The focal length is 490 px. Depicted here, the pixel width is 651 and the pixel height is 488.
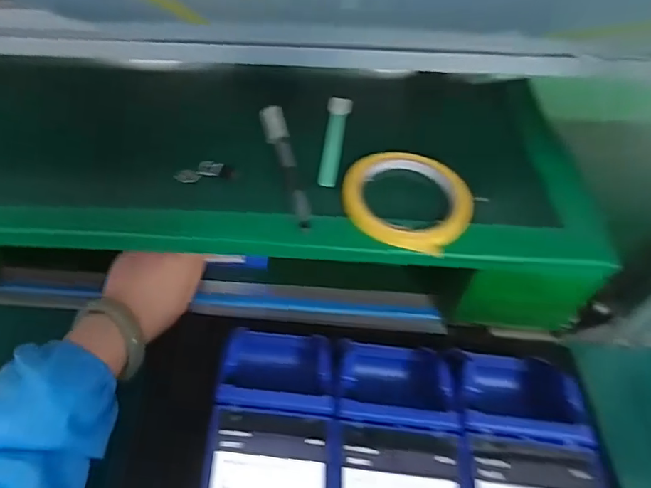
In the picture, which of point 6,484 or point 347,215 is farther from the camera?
point 347,215

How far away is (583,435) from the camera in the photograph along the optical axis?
357 mm

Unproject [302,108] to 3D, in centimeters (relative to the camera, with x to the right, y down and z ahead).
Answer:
(-2.4, -12.9, 46.0)

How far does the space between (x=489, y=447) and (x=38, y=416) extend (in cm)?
28.7

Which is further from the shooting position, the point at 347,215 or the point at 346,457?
the point at 347,215

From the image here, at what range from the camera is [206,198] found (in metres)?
0.395

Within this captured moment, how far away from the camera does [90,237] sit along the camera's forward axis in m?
0.366

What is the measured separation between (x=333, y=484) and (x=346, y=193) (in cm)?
20.2

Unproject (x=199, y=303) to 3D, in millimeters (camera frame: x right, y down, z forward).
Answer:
(-119, 55, 454)

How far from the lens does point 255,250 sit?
0.392 metres

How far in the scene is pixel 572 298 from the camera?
42.8 centimetres

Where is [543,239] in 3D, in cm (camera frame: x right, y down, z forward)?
(16.4, -0.6, 41.3)

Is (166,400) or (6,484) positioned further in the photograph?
(166,400)

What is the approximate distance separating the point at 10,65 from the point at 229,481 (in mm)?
442

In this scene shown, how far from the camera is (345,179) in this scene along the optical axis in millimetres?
405

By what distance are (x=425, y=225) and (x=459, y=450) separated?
152 millimetres

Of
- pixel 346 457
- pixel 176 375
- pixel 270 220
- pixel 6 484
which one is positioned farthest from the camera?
pixel 176 375

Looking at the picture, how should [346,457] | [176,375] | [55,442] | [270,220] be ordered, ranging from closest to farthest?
1. [55,442]
2. [346,457]
3. [270,220]
4. [176,375]

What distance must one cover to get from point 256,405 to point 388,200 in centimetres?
34.7

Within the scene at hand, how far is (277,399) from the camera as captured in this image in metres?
0.347

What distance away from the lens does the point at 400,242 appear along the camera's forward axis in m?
0.378

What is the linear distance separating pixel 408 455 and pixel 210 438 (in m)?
0.129

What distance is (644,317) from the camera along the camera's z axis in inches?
17.16
